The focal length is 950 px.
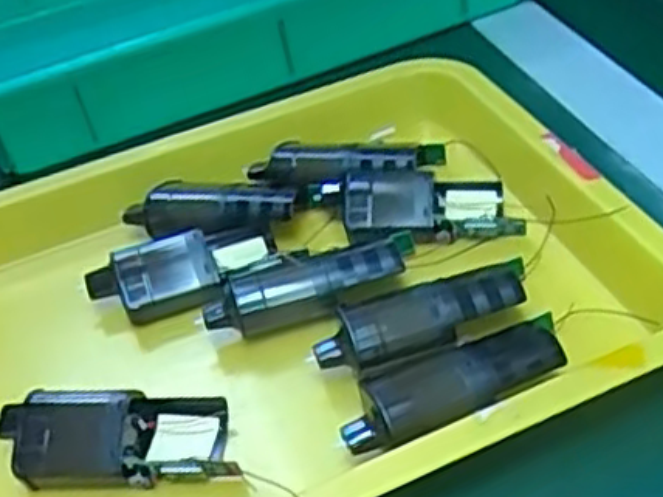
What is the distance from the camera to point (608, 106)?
0.555 m

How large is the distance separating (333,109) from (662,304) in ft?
0.735

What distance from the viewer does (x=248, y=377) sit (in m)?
0.412

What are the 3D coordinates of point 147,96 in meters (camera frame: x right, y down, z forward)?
(-0.108, -0.090, 0.570)

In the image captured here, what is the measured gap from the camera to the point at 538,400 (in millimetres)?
333

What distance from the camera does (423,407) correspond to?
0.353m

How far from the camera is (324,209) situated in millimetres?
477

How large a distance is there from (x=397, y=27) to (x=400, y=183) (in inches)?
7.19

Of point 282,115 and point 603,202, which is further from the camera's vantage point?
point 282,115

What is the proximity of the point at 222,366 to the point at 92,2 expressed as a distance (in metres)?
0.436

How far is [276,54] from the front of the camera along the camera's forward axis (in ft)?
1.890

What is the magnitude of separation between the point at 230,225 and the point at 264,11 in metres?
0.148

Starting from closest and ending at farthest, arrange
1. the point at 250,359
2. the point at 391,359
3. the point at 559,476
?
the point at 559,476 < the point at 391,359 < the point at 250,359

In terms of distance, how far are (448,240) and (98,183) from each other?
186 mm

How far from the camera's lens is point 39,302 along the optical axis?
19.55 inches

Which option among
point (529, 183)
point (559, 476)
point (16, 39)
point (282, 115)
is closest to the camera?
point (559, 476)

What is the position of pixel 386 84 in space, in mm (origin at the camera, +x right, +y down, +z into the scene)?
(31, -92, 529)

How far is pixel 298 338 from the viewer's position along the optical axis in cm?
42.0

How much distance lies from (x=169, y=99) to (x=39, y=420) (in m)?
0.250

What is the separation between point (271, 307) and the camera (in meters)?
0.418

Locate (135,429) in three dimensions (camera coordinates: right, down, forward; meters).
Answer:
(-0.077, 0.072, 0.382)

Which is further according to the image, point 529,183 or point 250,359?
point 529,183

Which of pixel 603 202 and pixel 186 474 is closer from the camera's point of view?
pixel 186 474
